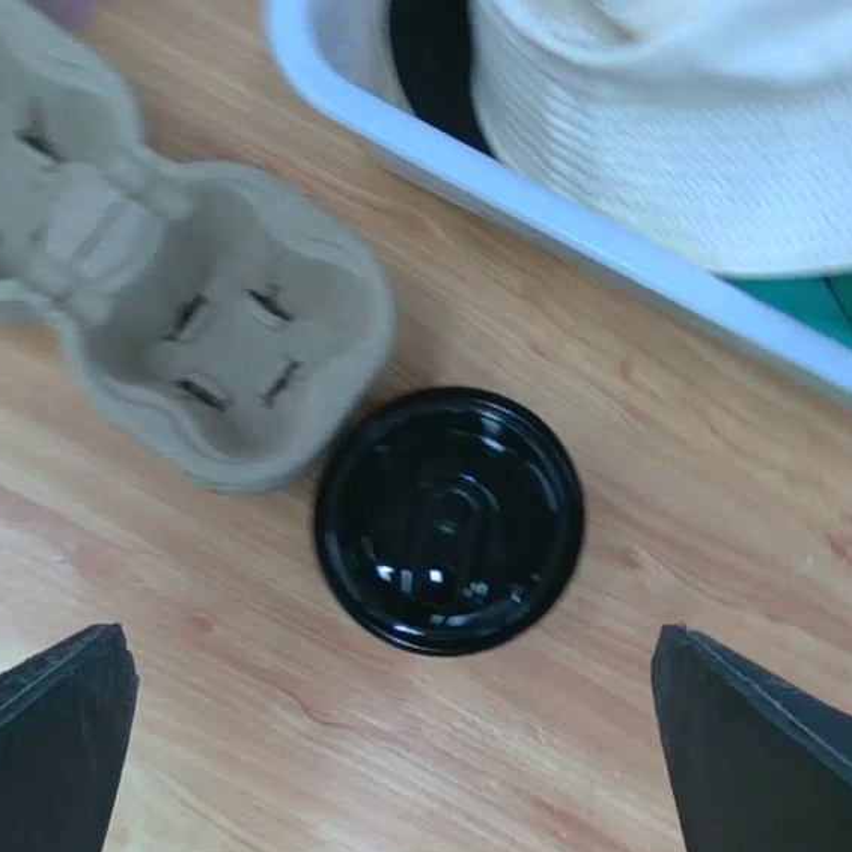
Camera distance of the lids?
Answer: Around 34.1cm
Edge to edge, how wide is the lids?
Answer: Around 9.5cm
